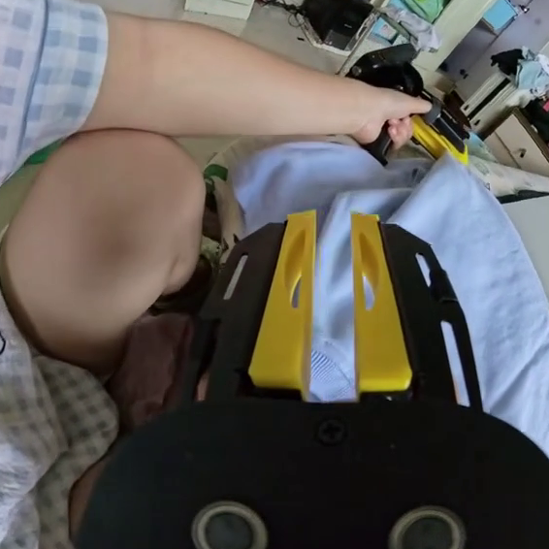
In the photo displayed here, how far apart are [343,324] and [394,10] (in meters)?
1.66

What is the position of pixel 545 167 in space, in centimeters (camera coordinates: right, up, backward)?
(181.0, 64.2, -111.5)

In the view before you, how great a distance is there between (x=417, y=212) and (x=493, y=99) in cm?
226.0

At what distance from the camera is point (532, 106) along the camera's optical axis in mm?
1119

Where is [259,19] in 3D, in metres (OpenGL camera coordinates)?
(-0.215, 1.786, -1.411)

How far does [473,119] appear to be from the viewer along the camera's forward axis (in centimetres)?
155.4

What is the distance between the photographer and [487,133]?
1483 millimetres

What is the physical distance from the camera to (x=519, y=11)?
0.99m

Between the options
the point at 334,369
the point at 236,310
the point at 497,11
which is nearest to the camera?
the point at 236,310

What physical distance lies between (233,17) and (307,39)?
0.60 metres

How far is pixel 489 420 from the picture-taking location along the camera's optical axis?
4.3 centimetres

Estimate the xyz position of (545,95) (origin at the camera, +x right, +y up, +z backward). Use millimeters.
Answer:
(1998, 1263, -1027)

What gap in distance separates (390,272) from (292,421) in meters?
0.06

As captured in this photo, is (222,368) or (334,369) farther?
(334,369)

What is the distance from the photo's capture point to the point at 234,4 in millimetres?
1196

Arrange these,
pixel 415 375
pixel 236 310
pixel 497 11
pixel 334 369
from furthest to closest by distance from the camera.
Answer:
pixel 497 11
pixel 334 369
pixel 236 310
pixel 415 375

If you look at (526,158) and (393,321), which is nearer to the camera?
(393,321)

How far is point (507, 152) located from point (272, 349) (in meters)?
2.27

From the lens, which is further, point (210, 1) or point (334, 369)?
point (210, 1)

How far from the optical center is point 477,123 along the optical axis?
1536mm

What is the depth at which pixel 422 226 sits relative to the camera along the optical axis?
0.25m

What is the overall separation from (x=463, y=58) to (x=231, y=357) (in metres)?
3.33

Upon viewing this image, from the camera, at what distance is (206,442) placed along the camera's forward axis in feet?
0.17
